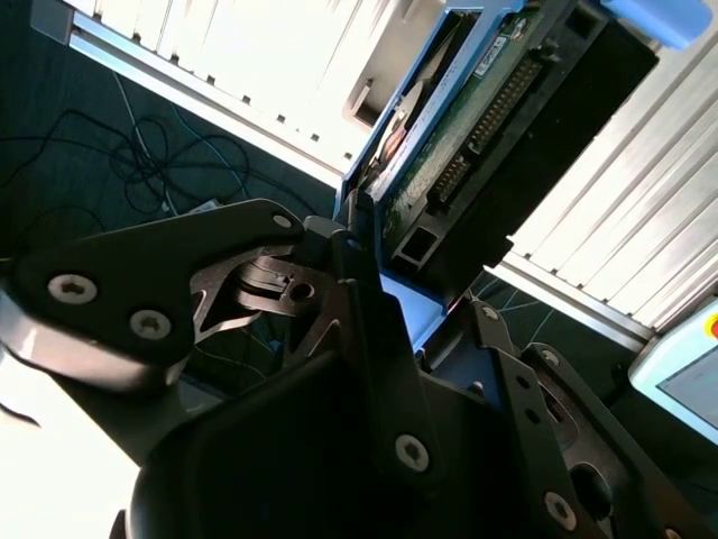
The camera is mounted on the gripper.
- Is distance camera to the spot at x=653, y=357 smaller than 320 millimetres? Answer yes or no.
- no
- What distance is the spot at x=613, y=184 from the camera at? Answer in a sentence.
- It's 472 millimetres away.
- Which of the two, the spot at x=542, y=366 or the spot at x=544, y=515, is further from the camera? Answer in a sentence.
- The spot at x=542, y=366 lies farther out.
